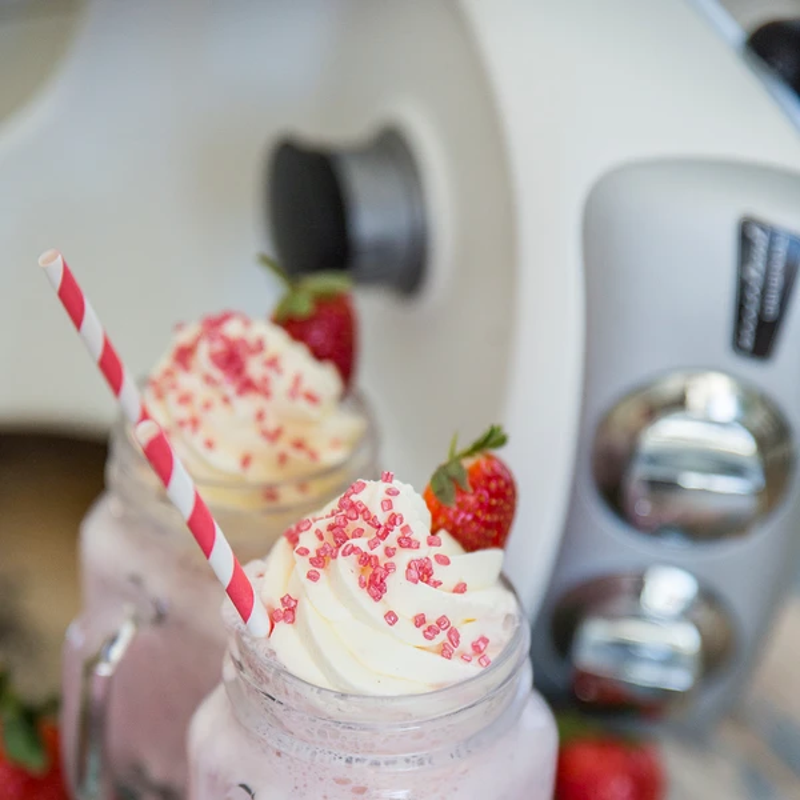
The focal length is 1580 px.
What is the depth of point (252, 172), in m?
0.605
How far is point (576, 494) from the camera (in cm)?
45.7
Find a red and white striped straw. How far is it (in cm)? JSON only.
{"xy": [202, 524], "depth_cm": 34.7}
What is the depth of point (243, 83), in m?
0.587
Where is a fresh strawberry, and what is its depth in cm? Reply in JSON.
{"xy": [319, 316], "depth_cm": 46.5}
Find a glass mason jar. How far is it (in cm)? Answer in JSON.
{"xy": [372, 736], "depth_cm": 34.3}
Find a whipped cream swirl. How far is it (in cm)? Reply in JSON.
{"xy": [383, 596], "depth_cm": 35.8}
